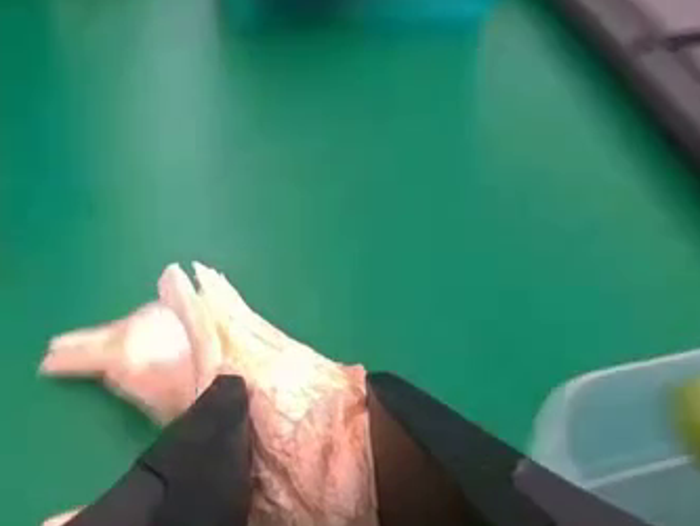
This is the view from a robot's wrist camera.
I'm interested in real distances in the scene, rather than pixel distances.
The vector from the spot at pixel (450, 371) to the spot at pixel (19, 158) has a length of 25.2 centimeters.
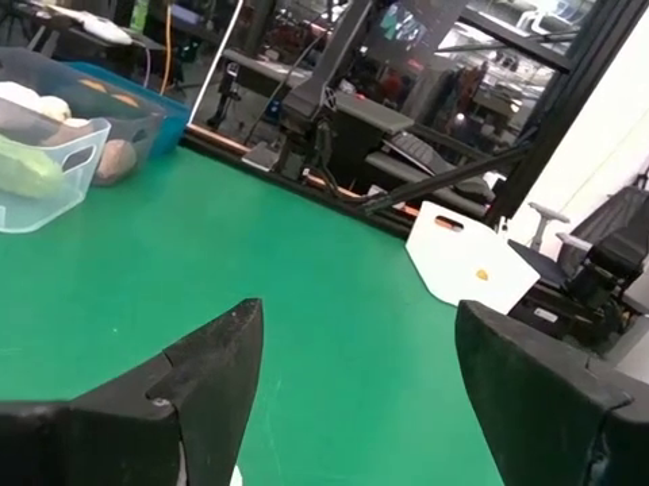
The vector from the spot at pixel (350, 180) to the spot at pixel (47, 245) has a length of 83.7 centimeters.
